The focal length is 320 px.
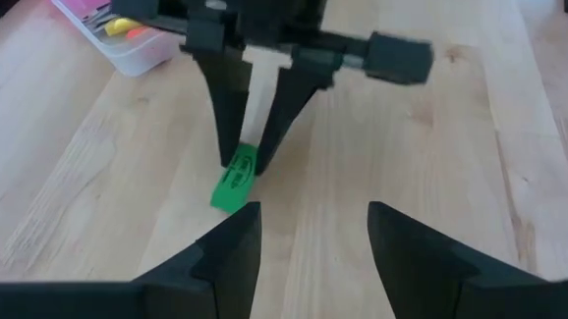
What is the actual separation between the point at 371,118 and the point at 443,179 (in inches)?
2.78

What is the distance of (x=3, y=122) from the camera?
0.27 meters

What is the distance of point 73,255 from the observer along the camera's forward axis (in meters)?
0.20

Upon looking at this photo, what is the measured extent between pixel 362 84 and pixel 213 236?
8.95 inches

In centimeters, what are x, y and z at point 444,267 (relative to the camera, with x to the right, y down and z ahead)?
(3.2, 2.2, 6.3)

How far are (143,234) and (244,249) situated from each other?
0.514 ft

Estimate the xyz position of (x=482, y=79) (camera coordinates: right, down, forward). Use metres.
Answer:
(0.172, -0.069, 0.271)

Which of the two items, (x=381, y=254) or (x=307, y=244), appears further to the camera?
(x=307, y=244)

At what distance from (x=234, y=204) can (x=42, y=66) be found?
0.25m

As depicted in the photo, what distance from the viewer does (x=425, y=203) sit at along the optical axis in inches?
8.46

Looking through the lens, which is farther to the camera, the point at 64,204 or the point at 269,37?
the point at 64,204

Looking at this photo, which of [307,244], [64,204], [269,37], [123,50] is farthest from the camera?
[123,50]

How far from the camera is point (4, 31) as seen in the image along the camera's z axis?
32.7cm

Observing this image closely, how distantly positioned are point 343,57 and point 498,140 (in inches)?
6.04

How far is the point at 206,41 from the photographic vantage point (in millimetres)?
174

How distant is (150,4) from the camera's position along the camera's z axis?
0.17 m

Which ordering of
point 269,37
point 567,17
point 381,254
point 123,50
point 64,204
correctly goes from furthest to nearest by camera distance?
point 567,17, point 123,50, point 64,204, point 269,37, point 381,254

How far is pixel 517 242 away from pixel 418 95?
0.13 meters

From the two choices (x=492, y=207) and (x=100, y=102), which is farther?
(x=100, y=102)

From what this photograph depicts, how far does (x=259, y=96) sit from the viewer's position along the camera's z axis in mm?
271

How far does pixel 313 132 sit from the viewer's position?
249 mm

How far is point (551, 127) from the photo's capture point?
0.24 m

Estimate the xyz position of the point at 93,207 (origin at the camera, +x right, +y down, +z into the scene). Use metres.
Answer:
(-0.133, 0.034, 0.222)
